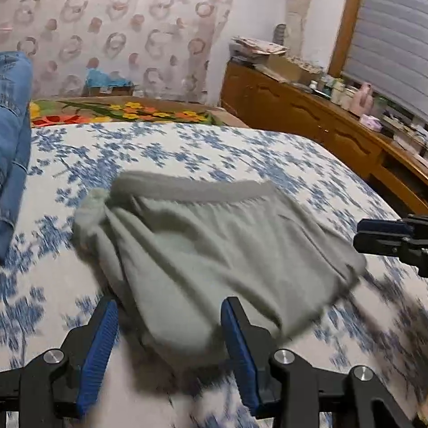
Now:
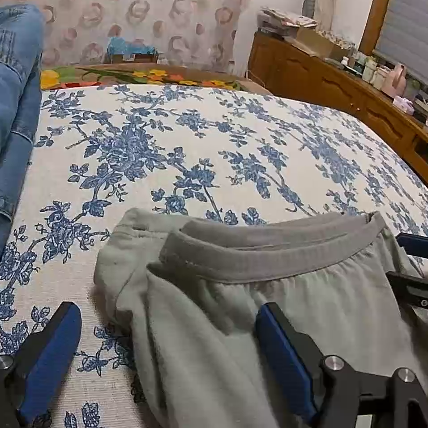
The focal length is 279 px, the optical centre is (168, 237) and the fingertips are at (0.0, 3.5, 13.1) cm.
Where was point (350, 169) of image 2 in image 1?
[295, 184]
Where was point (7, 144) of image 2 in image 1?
[10, 172]
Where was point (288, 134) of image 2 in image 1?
[239, 159]
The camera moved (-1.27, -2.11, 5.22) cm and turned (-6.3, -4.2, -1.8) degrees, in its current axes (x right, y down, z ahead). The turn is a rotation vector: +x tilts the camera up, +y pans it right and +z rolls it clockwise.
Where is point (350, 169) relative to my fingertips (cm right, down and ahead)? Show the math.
In image 1: (295, 184)
Lens distortion: too large to triangulate
Depth ≈ 25.4 cm
Right of the camera ≈ 20.2 cm
Down from the camera ≈ -7.6 cm
From the fingertips = (right, down, depth) - fingertips = (20.2, -7.6, 25.4) - (0.0, 3.5, 13.1) = (20.2, -11.1, 12.3) cm
If I closed now, would that point be between the fingertips? no
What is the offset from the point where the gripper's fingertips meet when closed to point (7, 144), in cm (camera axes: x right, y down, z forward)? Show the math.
In image 1: (10, 172)
Lens distortion: too large to triangulate
Depth ≈ 14.5 cm
Right of the camera ≈ -10.0 cm
Down from the camera ≈ -5.8 cm
From the fingertips = (right, down, depth) - fingertips = (-10.0, -5.8, 14.5) - (0.0, 3.5, 13.1) = (-10.0, -9.3, 1.4) cm
If I closed now, would that point be between the fingertips? no
